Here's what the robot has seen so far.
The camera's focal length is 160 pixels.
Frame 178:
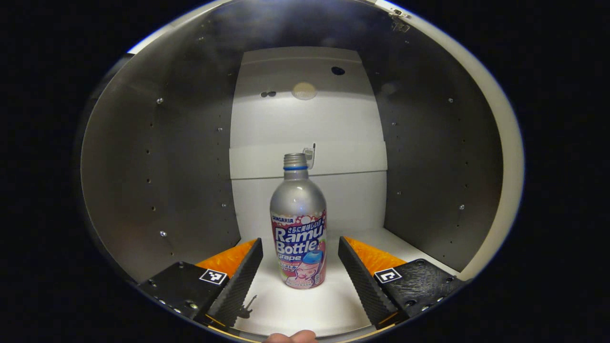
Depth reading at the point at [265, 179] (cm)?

28.3 cm.

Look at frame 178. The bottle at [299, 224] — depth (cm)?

13.0 cm.

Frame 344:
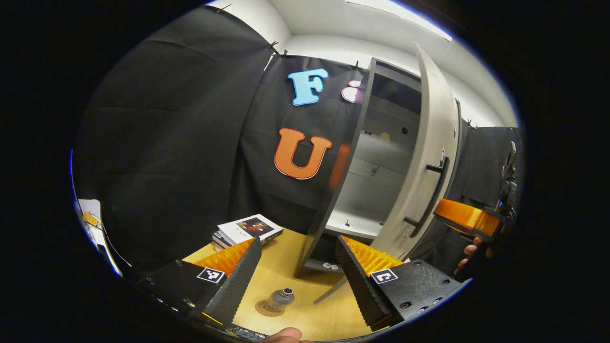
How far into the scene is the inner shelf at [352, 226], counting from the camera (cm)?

42.4 cm.

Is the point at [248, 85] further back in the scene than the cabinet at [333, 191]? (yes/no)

Yes.

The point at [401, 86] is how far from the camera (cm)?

34.1 cm.

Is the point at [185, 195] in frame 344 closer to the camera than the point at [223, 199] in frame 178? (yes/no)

No.

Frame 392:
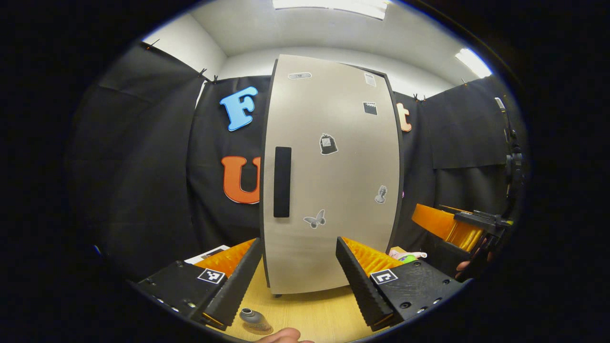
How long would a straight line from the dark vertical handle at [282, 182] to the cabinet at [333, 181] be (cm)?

11.0 cm.

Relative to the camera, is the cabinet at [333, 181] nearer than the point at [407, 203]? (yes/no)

Yes.

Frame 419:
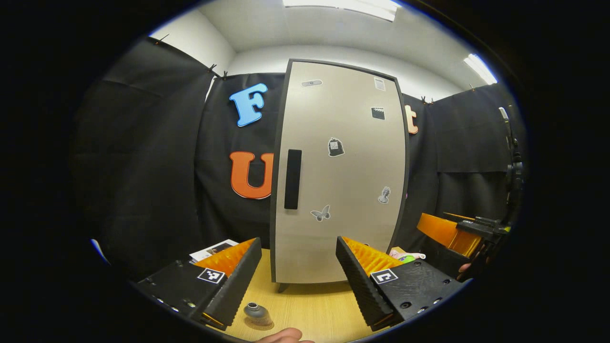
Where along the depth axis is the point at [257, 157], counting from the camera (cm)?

80.9 cm.

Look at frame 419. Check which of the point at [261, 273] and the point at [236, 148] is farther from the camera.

The point at [236, 148].

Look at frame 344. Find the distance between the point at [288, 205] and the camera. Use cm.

86.7 cm.

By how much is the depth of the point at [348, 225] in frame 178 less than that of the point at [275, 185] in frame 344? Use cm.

56.9 cm.

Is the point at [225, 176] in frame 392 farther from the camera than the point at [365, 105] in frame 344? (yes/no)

Yes.

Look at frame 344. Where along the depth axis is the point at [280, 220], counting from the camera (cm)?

88.6 cm.

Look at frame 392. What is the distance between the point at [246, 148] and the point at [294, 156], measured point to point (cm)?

57.3 cm.

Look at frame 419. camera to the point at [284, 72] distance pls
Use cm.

84.2 cm.

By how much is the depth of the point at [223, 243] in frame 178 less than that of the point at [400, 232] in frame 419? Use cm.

61.9 cm.

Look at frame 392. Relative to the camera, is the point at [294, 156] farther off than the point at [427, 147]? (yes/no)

No.

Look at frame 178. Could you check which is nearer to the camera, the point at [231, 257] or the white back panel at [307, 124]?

The point at [231, 257].

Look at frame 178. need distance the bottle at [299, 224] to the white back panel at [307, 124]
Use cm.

22.7 cm.

